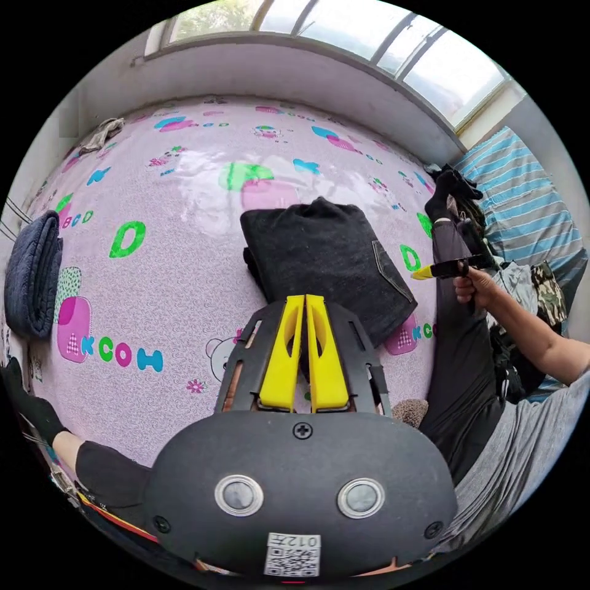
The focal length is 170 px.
Judging by eye, the point at (210, 190) is 26 centimeters from the camera.
Between the point at (390, 295) and the point at (417, 346), the one that comes first in depth is the point at (390, 295).
In this image, the depth of the point at (216, 224) is roughly 24 centimeters.
